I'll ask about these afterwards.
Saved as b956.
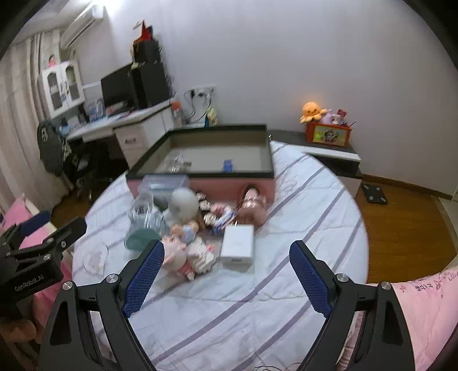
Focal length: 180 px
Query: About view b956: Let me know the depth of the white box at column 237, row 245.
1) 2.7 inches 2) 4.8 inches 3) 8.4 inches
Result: 3
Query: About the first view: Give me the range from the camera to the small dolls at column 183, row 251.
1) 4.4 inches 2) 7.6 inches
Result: 2
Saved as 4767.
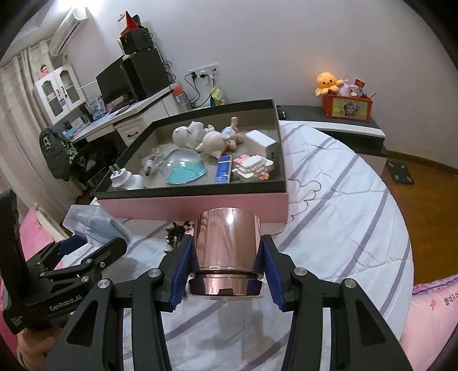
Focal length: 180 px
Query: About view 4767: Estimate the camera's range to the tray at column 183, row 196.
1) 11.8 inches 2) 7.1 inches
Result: 2
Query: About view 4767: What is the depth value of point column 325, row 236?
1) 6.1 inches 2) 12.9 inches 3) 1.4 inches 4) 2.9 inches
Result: 1
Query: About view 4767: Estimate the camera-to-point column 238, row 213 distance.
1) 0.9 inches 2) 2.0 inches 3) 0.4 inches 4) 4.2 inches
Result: 4
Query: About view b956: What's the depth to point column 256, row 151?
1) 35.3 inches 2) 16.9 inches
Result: 2
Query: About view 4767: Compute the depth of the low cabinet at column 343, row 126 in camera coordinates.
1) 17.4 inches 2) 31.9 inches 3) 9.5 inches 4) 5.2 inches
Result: 2
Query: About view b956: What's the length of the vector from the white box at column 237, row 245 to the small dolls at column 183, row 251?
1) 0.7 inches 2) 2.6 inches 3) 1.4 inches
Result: 2
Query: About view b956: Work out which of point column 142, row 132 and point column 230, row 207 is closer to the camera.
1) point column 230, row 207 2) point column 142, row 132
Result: 1
